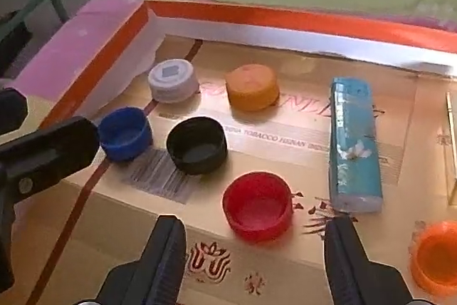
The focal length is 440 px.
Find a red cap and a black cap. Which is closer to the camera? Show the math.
Red cap: at (256, 203), depth ≈ 19.7 cm
Black cap: at (196, 142), depth ≈ 22.0 cm
Comparison: 19.7 < 22.0
Answer: red cap
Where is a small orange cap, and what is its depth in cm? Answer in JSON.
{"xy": [445, 257], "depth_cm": 16.2}
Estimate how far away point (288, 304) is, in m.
0.169
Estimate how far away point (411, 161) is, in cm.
20.7
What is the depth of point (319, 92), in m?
0.251
